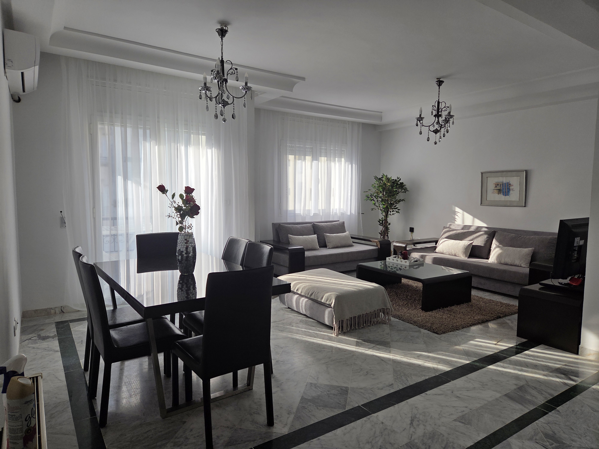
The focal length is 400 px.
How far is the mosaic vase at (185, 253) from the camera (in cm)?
285.1
